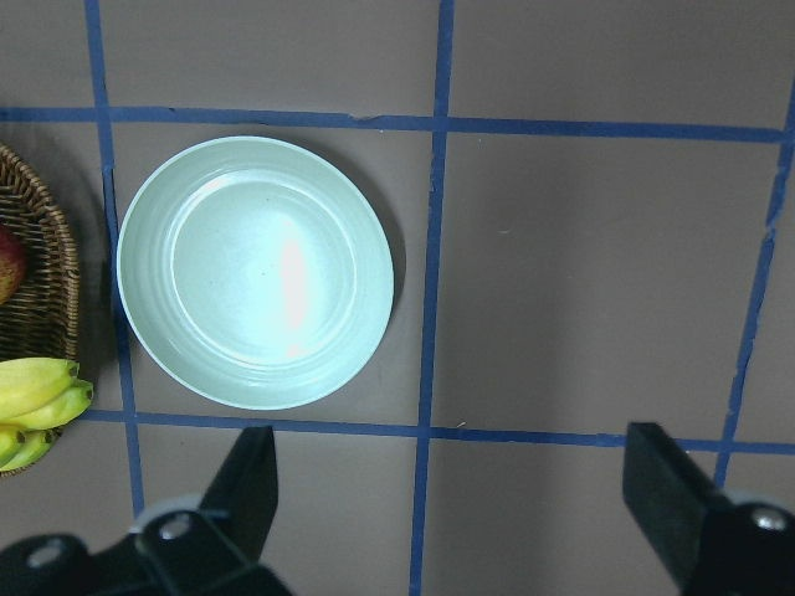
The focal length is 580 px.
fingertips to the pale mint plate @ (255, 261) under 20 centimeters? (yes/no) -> No
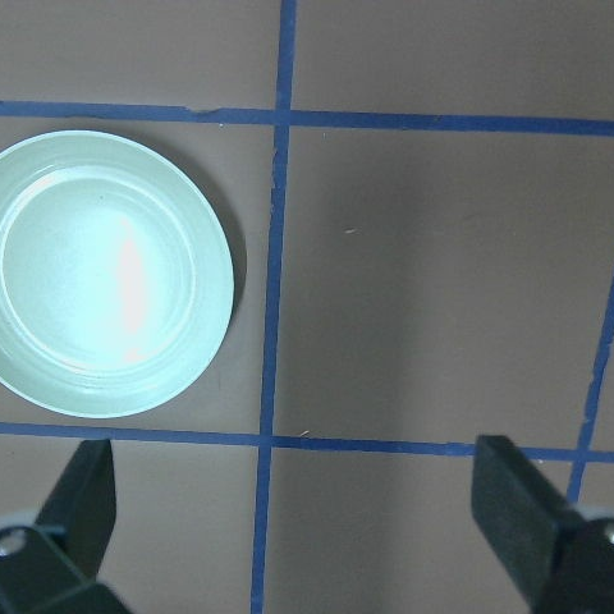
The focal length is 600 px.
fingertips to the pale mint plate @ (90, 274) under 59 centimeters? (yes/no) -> Yes
